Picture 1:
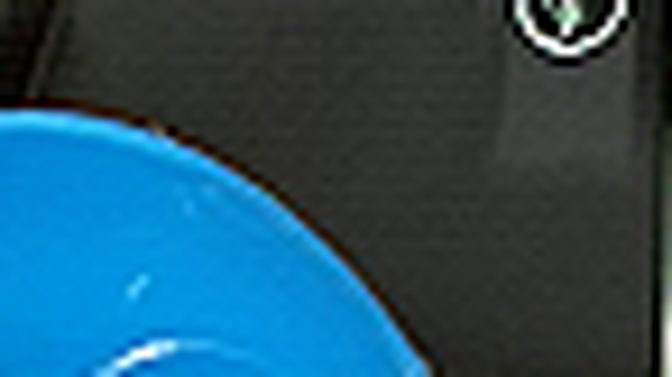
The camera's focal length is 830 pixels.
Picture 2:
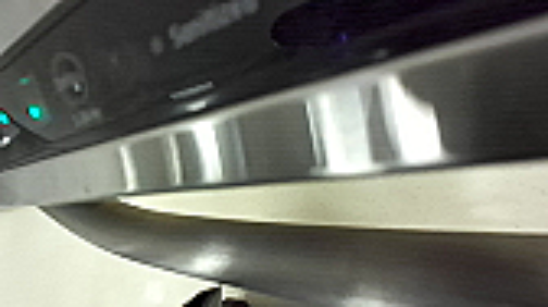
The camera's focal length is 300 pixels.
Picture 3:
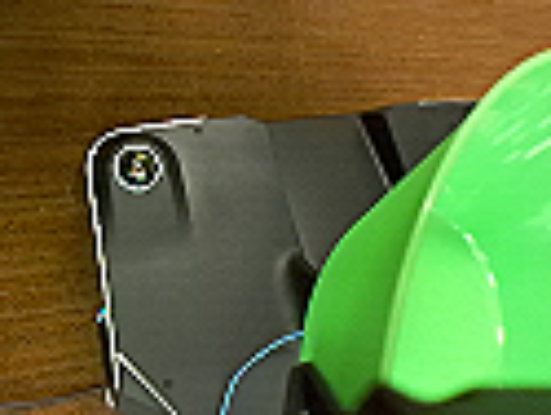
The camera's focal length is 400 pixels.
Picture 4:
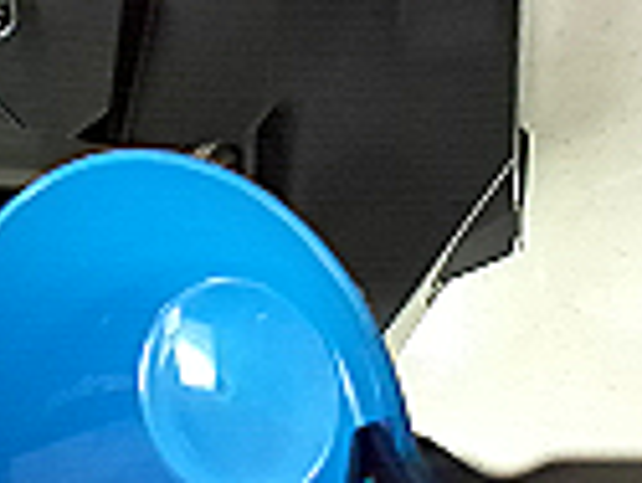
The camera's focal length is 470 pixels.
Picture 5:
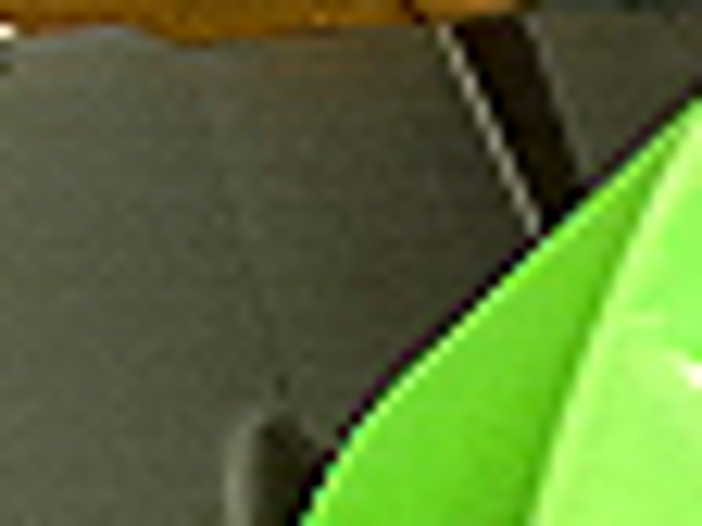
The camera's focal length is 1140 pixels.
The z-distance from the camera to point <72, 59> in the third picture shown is 74cm.
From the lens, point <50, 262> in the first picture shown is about 18cm away.
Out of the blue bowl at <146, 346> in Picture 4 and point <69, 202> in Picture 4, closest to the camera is point <69, 202> in Picture 4.
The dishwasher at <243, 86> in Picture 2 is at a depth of 12cm.
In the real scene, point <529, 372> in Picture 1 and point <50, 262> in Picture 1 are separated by 27cm, point to point.
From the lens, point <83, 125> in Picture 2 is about 18cm away.
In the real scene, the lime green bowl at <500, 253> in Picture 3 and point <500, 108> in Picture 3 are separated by 7cm, point to point.
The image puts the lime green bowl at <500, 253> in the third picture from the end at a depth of 19cm.
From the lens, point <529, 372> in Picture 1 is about 39cm away.
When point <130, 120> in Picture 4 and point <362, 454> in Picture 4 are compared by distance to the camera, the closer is point <362, 454> in Picture 4.
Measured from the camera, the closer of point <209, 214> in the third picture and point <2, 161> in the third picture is point <209, 214> in the third picture.
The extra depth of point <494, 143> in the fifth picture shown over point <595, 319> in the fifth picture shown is 54cm.
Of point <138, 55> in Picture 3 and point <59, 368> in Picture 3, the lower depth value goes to point <59, 368> in Picture 3.
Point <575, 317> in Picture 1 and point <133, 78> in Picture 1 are 33cm apart.
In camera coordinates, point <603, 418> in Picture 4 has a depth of 63cm.
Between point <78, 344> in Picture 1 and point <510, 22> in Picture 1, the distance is 32cm.
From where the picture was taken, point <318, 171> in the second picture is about 11cm away.
